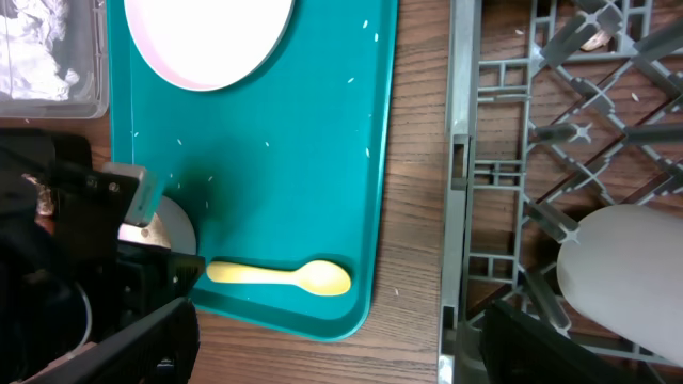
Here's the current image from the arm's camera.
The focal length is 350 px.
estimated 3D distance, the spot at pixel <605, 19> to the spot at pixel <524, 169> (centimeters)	10.5
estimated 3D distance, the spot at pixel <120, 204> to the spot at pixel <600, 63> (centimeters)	33.6
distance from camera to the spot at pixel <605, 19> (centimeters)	22.0
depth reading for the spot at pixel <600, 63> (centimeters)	23.2
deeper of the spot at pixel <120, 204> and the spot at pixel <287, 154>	spot at pixel <287, 154>
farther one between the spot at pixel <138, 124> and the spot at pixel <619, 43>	spot at pixel <138, 124>
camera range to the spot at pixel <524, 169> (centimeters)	24.6
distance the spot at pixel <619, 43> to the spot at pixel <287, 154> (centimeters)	25.6
